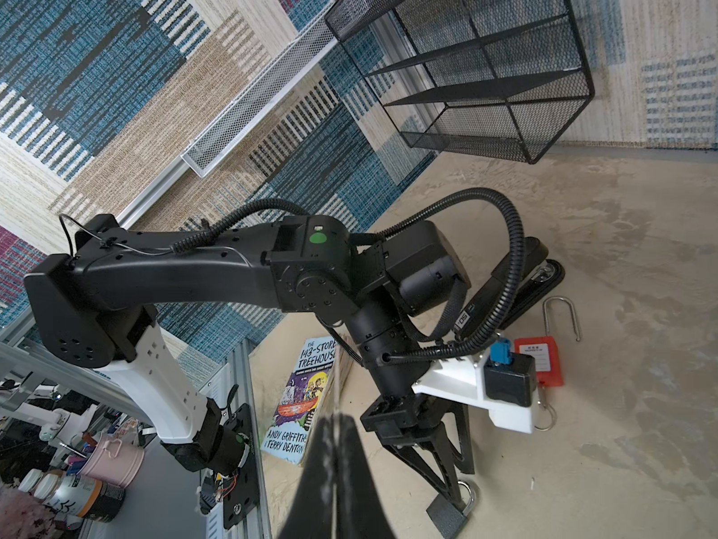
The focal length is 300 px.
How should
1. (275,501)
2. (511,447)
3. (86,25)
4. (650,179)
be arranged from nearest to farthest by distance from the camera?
(511,447) → (650,179) → (275,501) → (86,25)

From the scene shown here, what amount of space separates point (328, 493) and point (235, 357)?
810 mm

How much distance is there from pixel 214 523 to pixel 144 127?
69.0 cm

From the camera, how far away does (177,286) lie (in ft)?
0.83

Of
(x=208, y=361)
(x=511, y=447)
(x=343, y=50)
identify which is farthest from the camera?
(x=208, y=361)

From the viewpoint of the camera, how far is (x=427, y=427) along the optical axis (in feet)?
0.88

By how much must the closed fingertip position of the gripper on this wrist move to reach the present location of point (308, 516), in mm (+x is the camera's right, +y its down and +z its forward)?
(-1, -4, -35)

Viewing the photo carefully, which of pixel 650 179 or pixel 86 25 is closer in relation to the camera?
pixel 650 179

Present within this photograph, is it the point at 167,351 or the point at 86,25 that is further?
the point at 86,25

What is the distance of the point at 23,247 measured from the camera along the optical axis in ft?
1.81

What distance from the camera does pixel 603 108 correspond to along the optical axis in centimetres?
47.6

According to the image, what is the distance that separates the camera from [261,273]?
0.24 m

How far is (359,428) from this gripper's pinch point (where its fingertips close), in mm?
385

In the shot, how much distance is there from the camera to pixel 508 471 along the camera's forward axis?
0.32 metres

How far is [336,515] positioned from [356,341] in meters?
0.23

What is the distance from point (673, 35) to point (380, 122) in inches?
20.11

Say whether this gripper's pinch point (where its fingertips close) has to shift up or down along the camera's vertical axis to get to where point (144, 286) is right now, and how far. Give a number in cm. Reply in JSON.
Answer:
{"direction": "up", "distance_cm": 3.6}

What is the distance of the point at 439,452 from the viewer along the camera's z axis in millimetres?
270

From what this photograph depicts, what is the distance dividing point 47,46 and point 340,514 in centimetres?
78.9

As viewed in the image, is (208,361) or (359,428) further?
(208,361)

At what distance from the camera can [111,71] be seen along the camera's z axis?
522mm

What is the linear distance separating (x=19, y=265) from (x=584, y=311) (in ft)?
3.16

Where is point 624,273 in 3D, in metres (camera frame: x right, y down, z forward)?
(0.296, 0.004, 0.366)

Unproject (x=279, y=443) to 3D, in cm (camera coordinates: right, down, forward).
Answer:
(-13.0, 26.2, 48.2)

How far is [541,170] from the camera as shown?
1.770 ft

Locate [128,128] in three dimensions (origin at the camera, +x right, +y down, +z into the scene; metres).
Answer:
(-0.457, -0.260, 0.560)

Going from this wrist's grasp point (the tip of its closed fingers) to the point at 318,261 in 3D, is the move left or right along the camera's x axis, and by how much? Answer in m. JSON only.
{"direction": "left", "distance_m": 0.025}
